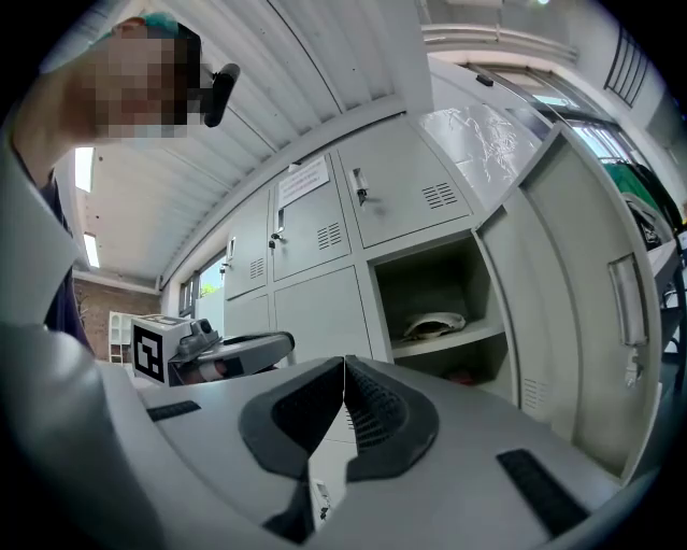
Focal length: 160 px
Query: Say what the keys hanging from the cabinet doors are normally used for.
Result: Locking and unlocking the doors
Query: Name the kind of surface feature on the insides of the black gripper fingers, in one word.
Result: Ridges
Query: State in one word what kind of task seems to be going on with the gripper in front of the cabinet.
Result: Storage
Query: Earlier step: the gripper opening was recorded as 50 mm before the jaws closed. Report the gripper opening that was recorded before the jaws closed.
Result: The gripper opening was recorded as 50 mm.
Query: What's the camera depth reading for the spot at pixel (354, 125), in centimetres? Number only.
Result: 108.7
